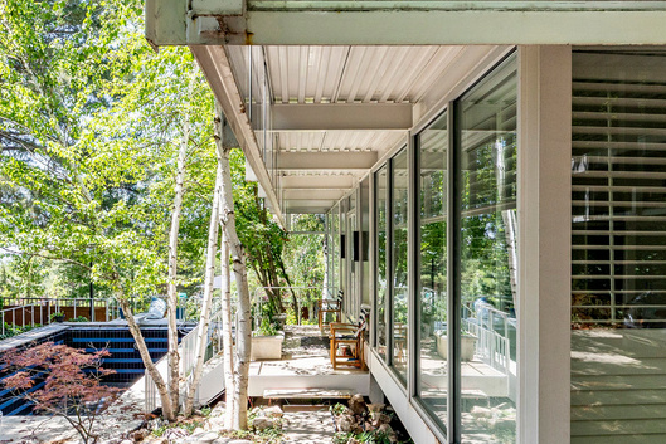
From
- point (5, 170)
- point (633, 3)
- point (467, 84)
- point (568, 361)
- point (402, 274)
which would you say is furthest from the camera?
point (5, 170)

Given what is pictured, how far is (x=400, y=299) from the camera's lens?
5.83 meters

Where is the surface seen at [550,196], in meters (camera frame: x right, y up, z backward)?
(0.93, 0.11, -2.60)

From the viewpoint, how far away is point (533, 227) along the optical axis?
2.61 meters

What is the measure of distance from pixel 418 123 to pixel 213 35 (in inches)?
143

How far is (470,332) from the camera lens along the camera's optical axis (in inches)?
142

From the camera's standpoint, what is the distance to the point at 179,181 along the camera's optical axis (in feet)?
23.6

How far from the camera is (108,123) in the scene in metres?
6.83

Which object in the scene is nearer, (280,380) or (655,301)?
(655,301)

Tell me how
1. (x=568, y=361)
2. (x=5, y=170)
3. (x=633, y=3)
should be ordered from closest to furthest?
(x=633, y=3) < (x=568, y=361) < (x=5, y=170)

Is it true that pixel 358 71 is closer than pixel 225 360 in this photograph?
Yes

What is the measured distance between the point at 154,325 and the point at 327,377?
9217 mm

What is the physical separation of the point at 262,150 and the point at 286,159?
2885mm

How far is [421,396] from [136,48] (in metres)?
5.10

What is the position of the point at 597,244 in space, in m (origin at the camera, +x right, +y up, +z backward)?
(1.19, -0.11, -2.74)

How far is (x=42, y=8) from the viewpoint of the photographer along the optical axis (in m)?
8.12

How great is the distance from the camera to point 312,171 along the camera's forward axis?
8.47 meters

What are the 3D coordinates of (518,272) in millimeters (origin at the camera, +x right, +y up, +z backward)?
(853, -240, -2787)

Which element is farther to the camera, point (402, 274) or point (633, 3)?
point (402, 274)

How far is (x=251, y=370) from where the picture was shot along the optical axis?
800 cm

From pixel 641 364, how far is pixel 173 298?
19.2 ft

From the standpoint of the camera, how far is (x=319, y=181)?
31.2 feet

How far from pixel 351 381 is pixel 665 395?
209 inches
